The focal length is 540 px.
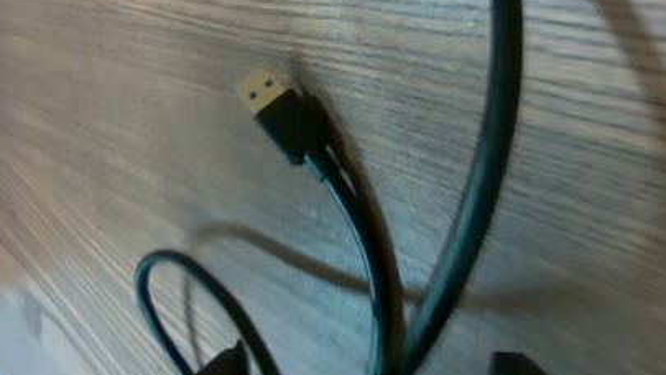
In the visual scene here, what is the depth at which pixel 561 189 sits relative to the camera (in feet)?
0.373

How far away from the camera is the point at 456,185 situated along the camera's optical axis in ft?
0.438

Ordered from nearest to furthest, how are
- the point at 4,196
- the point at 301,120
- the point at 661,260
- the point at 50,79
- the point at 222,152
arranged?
the point at 661,260 → the point at 301,120 → the point at 222,152 → the point at 50,79 → the point at 4,196

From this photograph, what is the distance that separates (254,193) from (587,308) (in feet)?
0.393

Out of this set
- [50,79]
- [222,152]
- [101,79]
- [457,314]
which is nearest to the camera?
[457,314]

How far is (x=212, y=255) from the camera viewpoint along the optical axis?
0.224 meters

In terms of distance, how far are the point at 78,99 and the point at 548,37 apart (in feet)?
0.844

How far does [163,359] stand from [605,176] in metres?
0.239

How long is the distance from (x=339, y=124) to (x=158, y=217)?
0.128m

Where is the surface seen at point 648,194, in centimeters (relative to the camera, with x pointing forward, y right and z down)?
(10.1, 6.3, 0.1)

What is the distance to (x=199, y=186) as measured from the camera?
221 millimetres

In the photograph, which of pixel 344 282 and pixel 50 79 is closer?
pixel 344 282

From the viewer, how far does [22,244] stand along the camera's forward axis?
16.53 inches

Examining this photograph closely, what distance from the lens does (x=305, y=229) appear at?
17.9cm

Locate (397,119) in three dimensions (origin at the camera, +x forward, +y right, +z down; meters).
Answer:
(0.143, 0.018, -0.018)

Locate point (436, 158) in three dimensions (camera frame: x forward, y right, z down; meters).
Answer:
(0.136, 0.027, -0.007)

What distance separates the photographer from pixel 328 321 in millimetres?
179

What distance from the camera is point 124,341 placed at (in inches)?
12.21

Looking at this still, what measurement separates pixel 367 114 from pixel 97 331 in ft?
0.869

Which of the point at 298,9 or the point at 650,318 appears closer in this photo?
the point at 650,318

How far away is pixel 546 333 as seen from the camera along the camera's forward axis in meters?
0.123

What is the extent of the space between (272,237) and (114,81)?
0.124 meters

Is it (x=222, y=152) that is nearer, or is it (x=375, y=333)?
(x=375, y=333)
